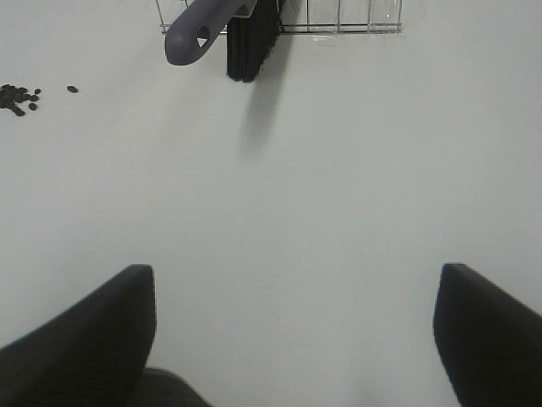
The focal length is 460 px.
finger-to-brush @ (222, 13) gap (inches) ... 12.8
